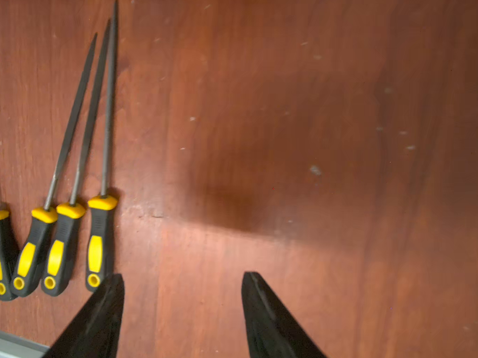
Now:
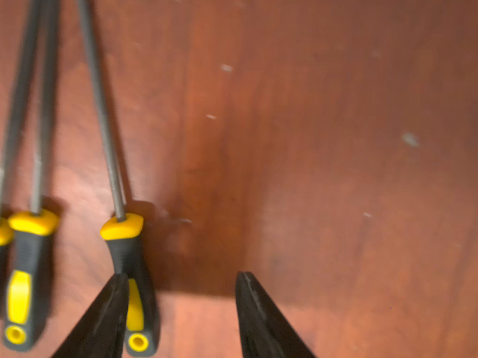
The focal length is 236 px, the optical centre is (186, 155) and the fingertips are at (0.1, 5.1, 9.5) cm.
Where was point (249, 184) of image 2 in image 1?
[208, 194]
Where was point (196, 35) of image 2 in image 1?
[173, 99]
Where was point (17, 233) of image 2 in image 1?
[60, 216]
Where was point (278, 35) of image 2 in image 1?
[223, 100]
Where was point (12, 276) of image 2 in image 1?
[54, 243]
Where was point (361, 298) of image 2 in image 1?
[291, 286]
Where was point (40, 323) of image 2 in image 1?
[64, 277]
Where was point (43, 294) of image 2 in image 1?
[69, 258]
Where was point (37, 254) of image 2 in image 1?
[70, 230]
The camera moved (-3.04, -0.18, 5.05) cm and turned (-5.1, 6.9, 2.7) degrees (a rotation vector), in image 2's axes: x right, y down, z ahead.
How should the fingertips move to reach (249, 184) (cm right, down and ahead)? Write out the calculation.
In image 1: (208, 194)
Lens distortion: small
Without the rotation = (208, 194) rotated by (5.1, -6.9, -2.7) degrees = (181, 172)
Shift in x = 181 - 249 = -68 px
Pixels from centre = 181 - 186 = -5 px
Depth = (focal length * move right - pixels from centre * move ahead) / shift = (236 * (-3.04) - (-5) * 5.05) / (-68) = (-717.44 - (-25.25)) / (-68) = -692.19 / (-68) = 10.2 cm
Right of the camera = (x - centre x) * depth / focal length = (249 - 186) * 10.2 / 236 = 2.7 cm
Down from the camera = (y - centre y) * depth / focal length = (184 - 155) * 10.2 / 236 = 1.3 cm
Offset = (right, down, depth) - fingertips = (2.7, 1.3, 10.2) - (0.1, 5.1, 9.5) = (2.6, -3.8, 0.7) cm
Between the fingers? no
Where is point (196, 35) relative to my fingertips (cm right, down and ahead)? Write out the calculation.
In image 1: (173, 99)
Lens distortion: small
Without the rotation = (173, 99) rotated by (5.1, -6.9, -2.7) degrees = (140, 77)
Shift in x = 140 - 196 = -56 px
Pixels from centre = 140 - 186 = -46 px
Depth = (focal length * move right - pixels from centre * move ahead) / shift = (236 * (-3.04) - (-46) * 5.05) / (-56) = (-717.44 - (-232.3)) / (-56) = -485.14 / (-56) = 8.7 cm
Right of the camera ≈ 0.4 cm
Down from the camera ≈ -4.1 cm
Offset = (right, down, depth) - fingertips = (0.4, -4.1, 8.7) - (0.1, 5.1, 9.5) = (0.3, -9.2, -0.8) cm
Between the fingers? no
